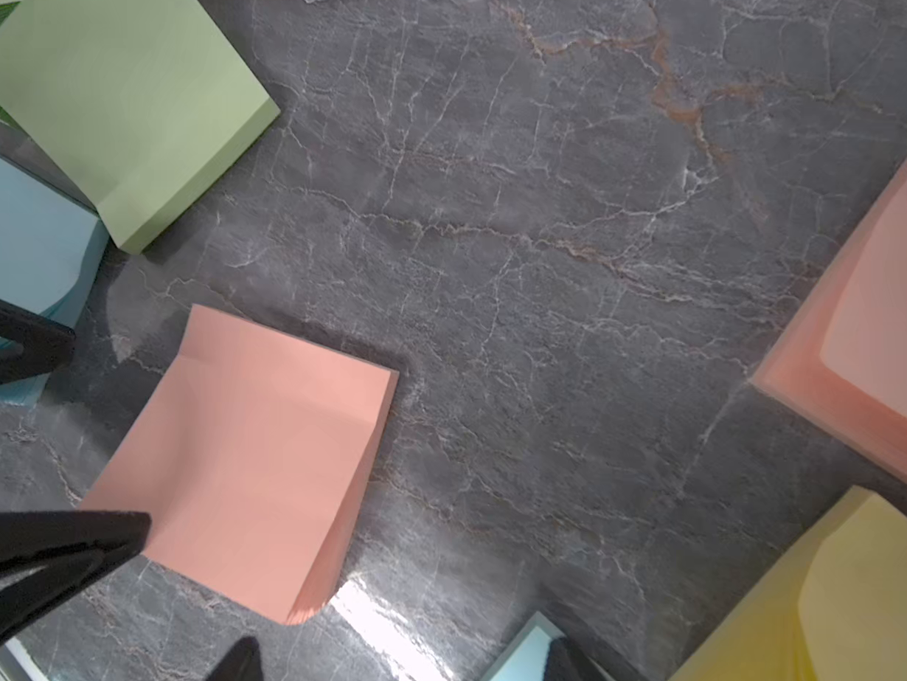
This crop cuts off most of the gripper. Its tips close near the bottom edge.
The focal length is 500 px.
how far sideways is the green page at pixel (109,62) from the tool tip
Give it in mm. Roughly is fine. Answer: Estimate: 107 millimeters left.
How far is the blue page at pixel (1,234) from the fingertips, broken down into sideways, up-down and forward-back, in mm? Roughly is fine. Answer: Move the gripper 165 millimeters left, 48 millimeters up and 143 millimeters forward.
From the camera, how far is the green page at pixel (109,62), in mm? Roughly is fine. Answer: It's 180 millimeters away.
